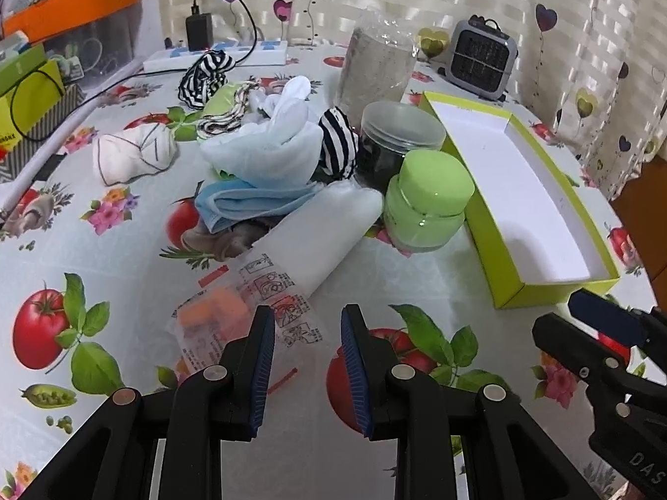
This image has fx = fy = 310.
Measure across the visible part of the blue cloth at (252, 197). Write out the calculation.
Real size ≈ 8.7 cm
Endpoints: (198, 211), (314, 182)
Apparent size = √((314 − 198)² + (211 − 182)²) = 120 px
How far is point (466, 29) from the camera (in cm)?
37.9
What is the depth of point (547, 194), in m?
0.275
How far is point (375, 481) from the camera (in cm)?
11.8
